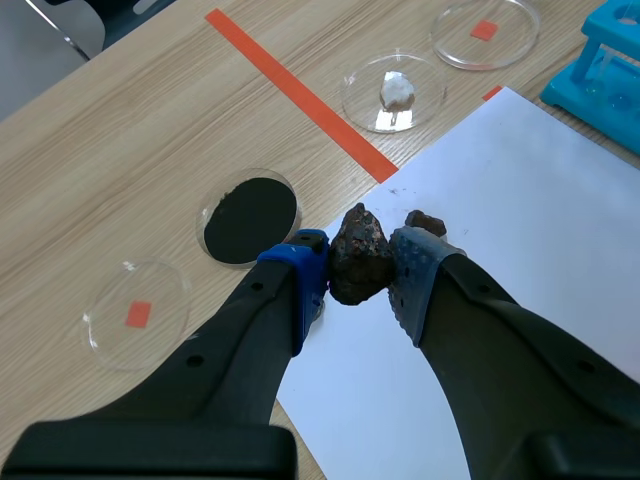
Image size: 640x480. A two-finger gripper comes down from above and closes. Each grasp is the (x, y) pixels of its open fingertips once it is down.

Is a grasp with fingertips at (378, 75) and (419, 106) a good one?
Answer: Yes

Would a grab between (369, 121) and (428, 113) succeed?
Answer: No

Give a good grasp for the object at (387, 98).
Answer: [[368, 95], [425, 88]]

